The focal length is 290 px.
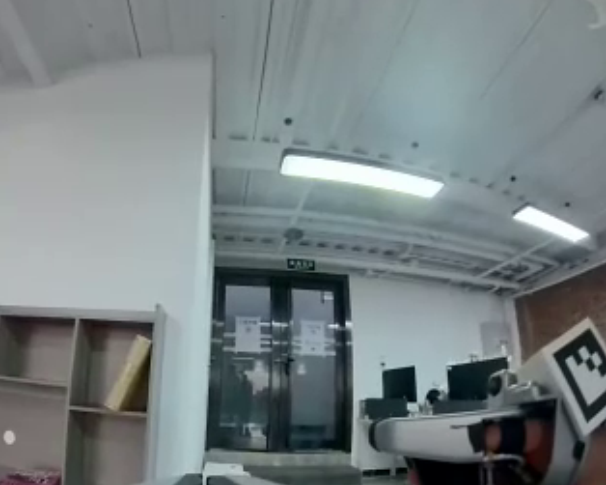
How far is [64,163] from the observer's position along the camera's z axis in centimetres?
106.7

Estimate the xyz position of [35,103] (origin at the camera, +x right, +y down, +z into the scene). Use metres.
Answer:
(-1.371, -0.922, 1.216)

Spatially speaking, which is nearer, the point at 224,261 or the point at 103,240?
the point at 103,240

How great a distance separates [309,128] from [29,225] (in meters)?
1.98

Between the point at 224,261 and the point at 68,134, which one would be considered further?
the point at 224,261

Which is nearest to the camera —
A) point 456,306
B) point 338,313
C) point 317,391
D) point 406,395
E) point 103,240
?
point 103,240

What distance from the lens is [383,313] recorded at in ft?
13.74

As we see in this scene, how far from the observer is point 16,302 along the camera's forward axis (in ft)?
2.39

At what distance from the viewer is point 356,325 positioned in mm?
3999

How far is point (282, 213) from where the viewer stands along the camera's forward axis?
3.05 m

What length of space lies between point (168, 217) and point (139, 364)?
1.978 ft

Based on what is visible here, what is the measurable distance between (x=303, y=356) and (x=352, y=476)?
5.259ft

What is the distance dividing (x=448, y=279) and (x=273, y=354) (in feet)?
9.15

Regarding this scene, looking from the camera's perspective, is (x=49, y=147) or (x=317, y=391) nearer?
(x=49, y=147)

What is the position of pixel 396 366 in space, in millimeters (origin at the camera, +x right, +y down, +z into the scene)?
(1360, 1600, 3887)

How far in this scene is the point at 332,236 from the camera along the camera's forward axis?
393.2cm

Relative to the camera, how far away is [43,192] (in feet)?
3.19

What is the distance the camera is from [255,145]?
2384mm

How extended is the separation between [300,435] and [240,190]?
2977mm

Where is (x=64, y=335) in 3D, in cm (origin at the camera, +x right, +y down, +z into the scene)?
(-79.0, 27.3, 72.6)

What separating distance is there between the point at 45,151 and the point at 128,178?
508 millimetres

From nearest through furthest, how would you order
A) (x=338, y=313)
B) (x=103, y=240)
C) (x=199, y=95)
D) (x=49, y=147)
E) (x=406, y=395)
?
(x=103, y=240)
(x=49, y=147)
(x=199, y=95)
(x=406, y=395)
(x=338, y=313)

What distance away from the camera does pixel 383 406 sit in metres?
2.97
